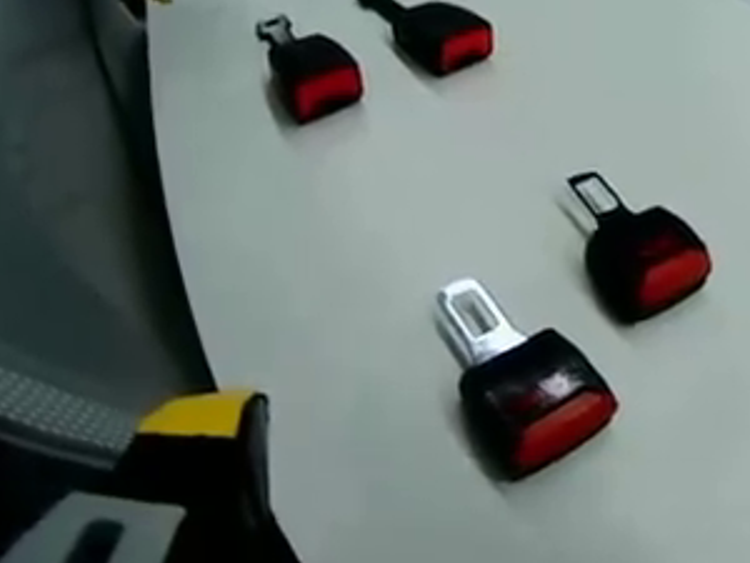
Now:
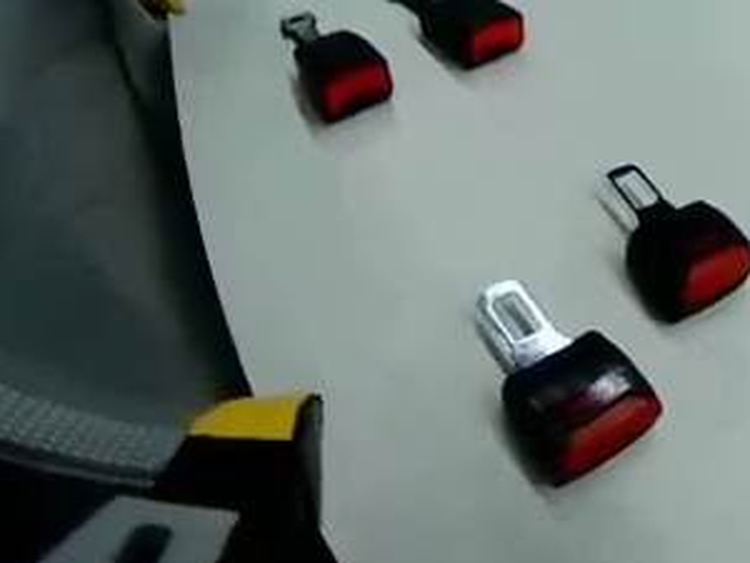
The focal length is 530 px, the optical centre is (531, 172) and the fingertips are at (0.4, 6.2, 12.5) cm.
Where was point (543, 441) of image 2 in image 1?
[500, 436]
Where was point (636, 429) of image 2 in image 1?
[592, 425]
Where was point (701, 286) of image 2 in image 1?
[658, 288]
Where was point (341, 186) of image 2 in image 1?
[309, 186]
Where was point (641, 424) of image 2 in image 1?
[597, 420]
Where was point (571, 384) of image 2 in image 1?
[527, 379]
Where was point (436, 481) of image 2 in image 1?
[393, 475]
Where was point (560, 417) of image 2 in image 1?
[515, 412]
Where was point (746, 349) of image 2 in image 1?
[707, 349]
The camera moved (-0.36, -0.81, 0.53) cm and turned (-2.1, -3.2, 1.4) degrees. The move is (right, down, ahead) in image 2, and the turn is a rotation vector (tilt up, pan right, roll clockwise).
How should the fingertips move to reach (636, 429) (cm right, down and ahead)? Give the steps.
Same point in image 1: (592, 425)
Lens distortion: too large to triangulate
Estimated depth ≈ 18.0 cm
Right of the camera ≈ 3.9 cm
Down from the camera ≈ 9.6 cm
From the fingertips = (right, down, depth) - fingertips = (3.9, 9.6, 18.0) - (0.4, 6.2, 12.5) = (3.5, 3.4, 5.5) cm
If I closed now, would that point be between the fingertips? no
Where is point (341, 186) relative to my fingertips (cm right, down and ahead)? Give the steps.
Same point in image 1: (309, 186)
Lens distortion: too large to triangulate
Estimated depth ≈ 28.0 cm
Right of the camera ≈ -10.6 cm
Down from the camera ≈ 0.8 cm
From the fingertips = (right, down, depth) - fingertips = (-10.6, 0.8, 28.0) - (0.4, 6.2, 12.5) = (-11.0, -5.4, 15.5) cm
If I closed now, would that point be between the fingertips? no
